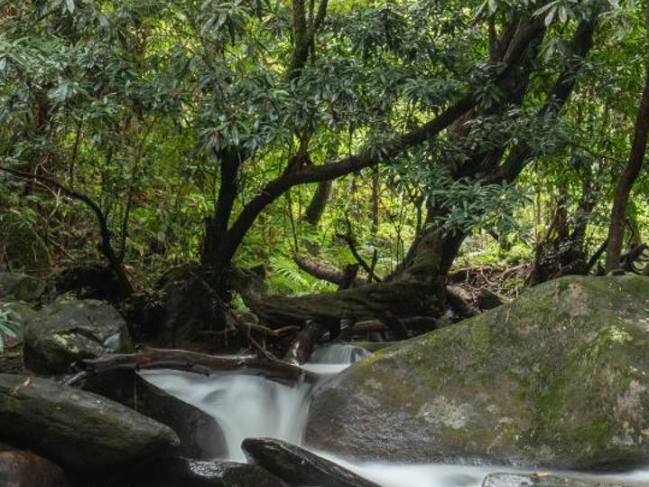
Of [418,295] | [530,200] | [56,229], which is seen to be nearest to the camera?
[530,200]

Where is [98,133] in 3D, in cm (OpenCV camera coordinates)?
(-182, -90, 1014)

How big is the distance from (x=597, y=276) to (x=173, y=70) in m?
3.82

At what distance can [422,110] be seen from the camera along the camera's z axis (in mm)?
10531

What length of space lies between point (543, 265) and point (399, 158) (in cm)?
323

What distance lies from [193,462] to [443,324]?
13.5 feet

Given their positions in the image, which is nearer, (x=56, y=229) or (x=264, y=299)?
(x=264, y=299)

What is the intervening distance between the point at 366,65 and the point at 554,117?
1.87 meters

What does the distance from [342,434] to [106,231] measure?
3.10 metres

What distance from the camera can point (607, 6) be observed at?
864 centimetres

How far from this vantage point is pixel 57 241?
48.6 feet

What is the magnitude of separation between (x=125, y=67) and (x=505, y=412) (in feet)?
12.5

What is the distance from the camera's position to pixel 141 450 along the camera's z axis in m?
8.38

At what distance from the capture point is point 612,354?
8.98 meters

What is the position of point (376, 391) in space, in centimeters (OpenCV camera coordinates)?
(43, 118, 959)

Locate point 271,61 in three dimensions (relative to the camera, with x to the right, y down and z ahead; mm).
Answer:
(-465, -1642, 11038)

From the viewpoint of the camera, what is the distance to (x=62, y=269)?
1255 cm

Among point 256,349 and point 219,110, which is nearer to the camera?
point 219,110

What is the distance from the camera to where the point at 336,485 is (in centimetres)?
856

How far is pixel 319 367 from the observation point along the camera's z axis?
1120 cm

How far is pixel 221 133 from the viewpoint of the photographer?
8.97 metres

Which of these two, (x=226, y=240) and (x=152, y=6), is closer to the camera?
(x=152, y=6)

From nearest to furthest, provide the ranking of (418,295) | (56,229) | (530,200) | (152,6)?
(152,6) → (530,200) → (418,295) → (56,229)
